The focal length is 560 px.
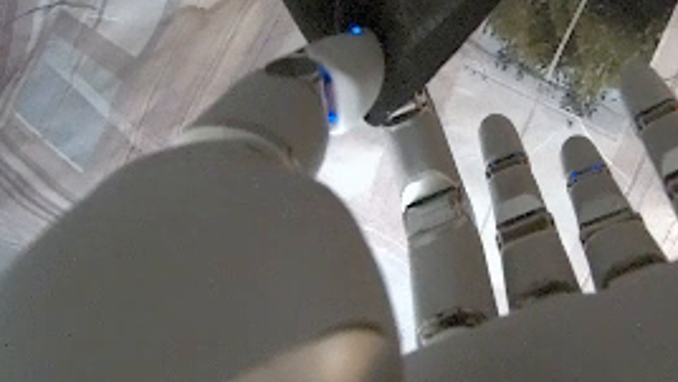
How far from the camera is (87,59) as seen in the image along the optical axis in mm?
777

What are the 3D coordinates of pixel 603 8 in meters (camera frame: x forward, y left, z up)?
(0.446, -0.230, 0.146)

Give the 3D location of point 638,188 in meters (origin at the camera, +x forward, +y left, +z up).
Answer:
(0.426, -0.250, 0.001)

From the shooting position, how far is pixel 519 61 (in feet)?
1.564

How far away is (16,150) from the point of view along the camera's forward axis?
0.821 metres

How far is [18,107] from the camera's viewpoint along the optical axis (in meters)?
0.835

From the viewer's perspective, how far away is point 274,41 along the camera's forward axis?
0.615 meters

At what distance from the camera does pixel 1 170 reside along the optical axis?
0.832 meters

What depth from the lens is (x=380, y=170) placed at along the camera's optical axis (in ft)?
1.783

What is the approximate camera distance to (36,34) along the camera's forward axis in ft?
2.771

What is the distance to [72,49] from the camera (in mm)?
796
